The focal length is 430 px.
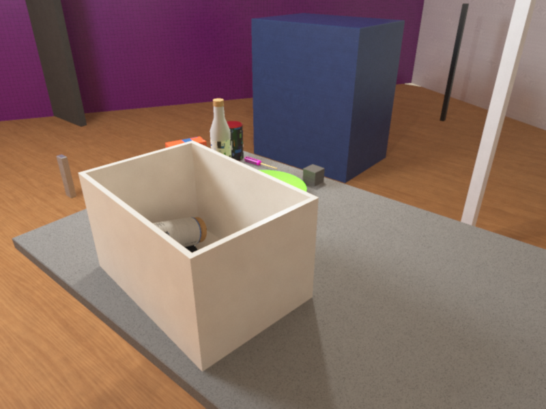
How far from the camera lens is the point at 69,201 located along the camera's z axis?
2.67 m

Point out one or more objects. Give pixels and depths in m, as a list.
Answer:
- cube [313, 175]: 1.253 m
- bottle [220, 130]: 1.258 m

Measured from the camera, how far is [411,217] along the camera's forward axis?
1110 millimetres

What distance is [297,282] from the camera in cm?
78.3

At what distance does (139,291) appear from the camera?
0.78m

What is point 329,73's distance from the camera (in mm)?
2671

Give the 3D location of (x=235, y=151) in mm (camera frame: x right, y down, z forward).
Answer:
(-124, -174, 1410)

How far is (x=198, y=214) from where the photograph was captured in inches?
41.45

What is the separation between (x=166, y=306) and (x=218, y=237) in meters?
0.33

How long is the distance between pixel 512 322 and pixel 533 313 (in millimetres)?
56

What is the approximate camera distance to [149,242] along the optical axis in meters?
0.67

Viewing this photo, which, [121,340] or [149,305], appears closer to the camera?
[149,305]

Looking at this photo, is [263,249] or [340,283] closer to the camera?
[263,249]

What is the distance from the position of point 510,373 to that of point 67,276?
841 millimetres

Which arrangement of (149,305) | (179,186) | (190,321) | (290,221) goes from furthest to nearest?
(179,186) → (149,305) → (290,221) → (190,321)

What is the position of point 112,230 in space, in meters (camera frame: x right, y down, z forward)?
(-0.293, 0.048, 0.782)

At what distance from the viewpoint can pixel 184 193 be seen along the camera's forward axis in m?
1.00

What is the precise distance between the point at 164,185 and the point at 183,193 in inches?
2.34
